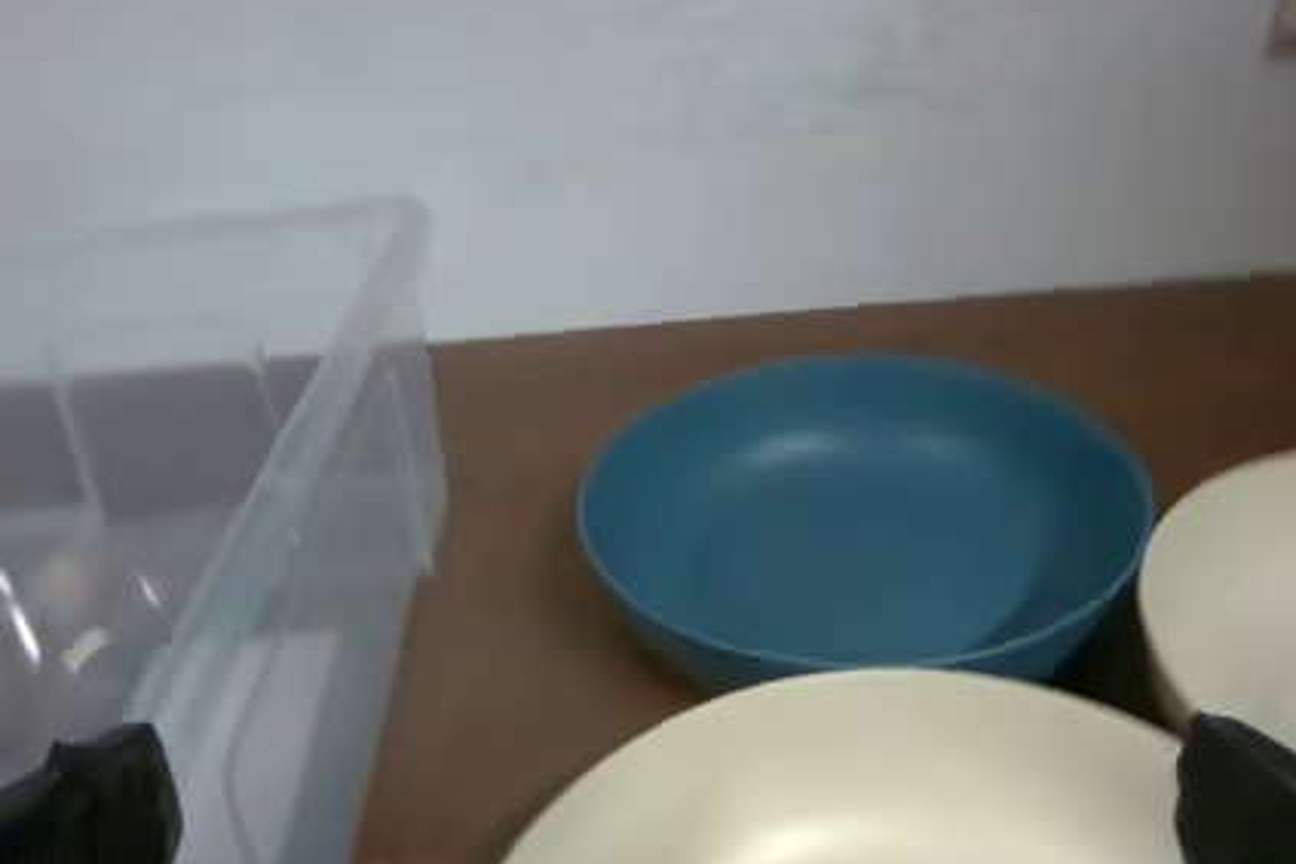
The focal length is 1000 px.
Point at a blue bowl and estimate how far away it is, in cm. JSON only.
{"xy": [862, 510], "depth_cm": 42.2}
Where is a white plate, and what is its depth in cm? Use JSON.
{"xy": [883, 816], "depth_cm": 27.8}
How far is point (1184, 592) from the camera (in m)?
0.31
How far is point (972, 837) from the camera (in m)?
0.27
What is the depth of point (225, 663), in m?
0.19
